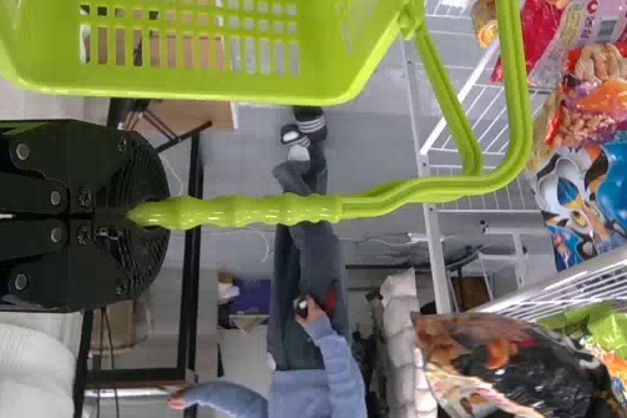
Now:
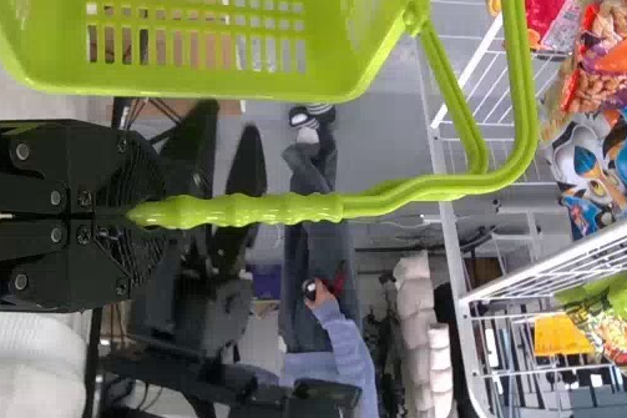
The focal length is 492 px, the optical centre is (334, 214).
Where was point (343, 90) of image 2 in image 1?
moved
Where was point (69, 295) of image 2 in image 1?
on the gripper
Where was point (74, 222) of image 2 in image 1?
on the gripper
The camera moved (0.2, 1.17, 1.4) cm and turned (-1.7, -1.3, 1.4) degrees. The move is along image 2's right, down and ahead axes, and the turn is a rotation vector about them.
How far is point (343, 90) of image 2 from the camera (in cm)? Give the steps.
In image 1: it moved, so can't triangulate
Depth by eye ~ 33.6 cm
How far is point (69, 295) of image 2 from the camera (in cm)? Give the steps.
In image 1: it moves with the camera, so can't triangulate
Depth by eye ~ 13.0 cm
